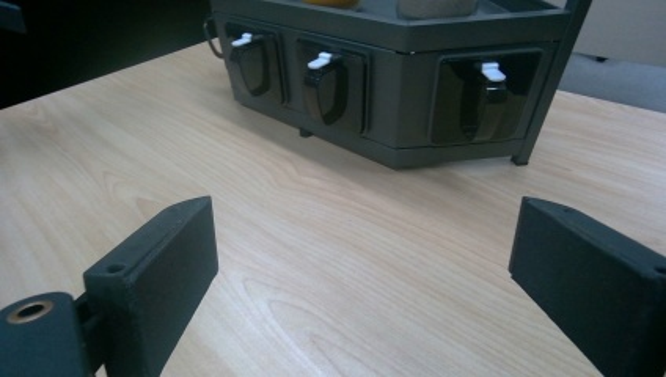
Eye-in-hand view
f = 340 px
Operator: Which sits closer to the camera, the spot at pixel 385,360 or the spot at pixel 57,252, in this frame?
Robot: The spot at pixel 385,360.
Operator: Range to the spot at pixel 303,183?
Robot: 343 mm.
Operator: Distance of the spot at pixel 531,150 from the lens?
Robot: 338 mm.
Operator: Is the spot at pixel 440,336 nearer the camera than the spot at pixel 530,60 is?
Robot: Yes.
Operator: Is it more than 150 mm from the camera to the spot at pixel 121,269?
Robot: No.
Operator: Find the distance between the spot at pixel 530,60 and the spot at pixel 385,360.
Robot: 254 mm.
